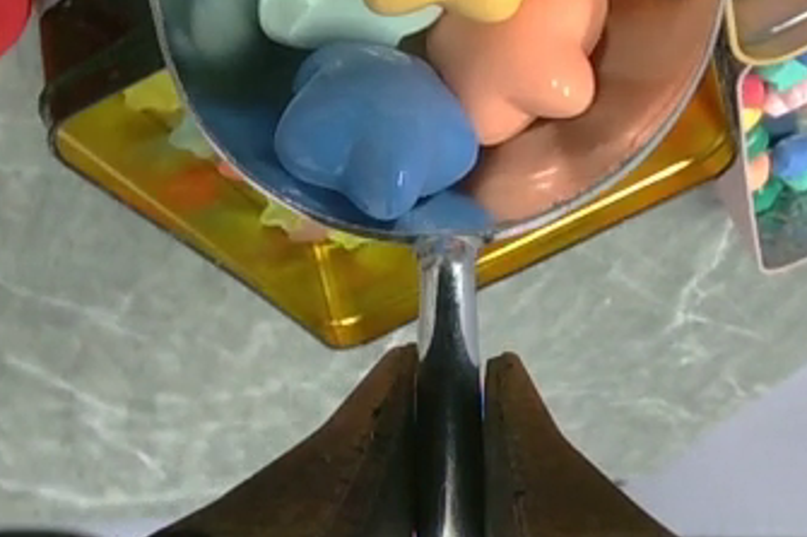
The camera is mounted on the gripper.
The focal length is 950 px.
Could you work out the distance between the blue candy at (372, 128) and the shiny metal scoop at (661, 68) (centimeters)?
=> Roughly 3.5 centimeters.
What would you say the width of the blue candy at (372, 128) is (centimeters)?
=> Somewhere near 2.3 centimeters.
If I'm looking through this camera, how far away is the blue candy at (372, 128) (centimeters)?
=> Roughly 11.0 centimeters from the viewpoint.
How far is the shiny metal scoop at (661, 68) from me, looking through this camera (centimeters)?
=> 11.1 centimeters.
